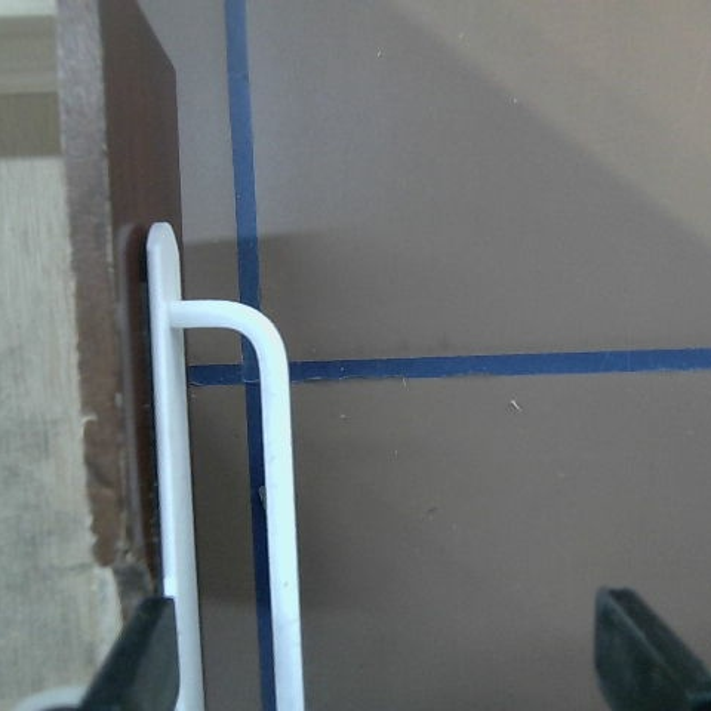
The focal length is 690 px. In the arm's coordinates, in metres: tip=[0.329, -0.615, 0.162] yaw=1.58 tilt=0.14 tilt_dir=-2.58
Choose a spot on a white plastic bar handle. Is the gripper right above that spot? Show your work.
White plastic bar handle: pixel (174, 314)
Where the gripper would land: (386, 486)
Offset right in the image ≈ -0.052 m
Offset up in the image ≈ 0.070 m
Image right, in the arm's axes = (cos(yaw), sin(yaw)) = (cos(1.58), sin(1.58)) = (-0.009, 1.000)
Image up, in the arm's axes = (-sin(yaw), cos(yaw)) = (-1.000, -0.009)
Move = offset right * image right + offset up * image up = -0.052 * (-0.009, 1.000) + 0.070 * (-1.000, -0.009) = (-0.070, -0.053) m
Target = tip + move = (0.329, -0.615) + (-0.070, -0.053) = (0.259, -0.668) m
Length of the move = sqrt((-0.070)^2 + (-0.053)^2) = 0.088 m
Lined up (within 0.02 m)? 0.088 >= 0.02, so no
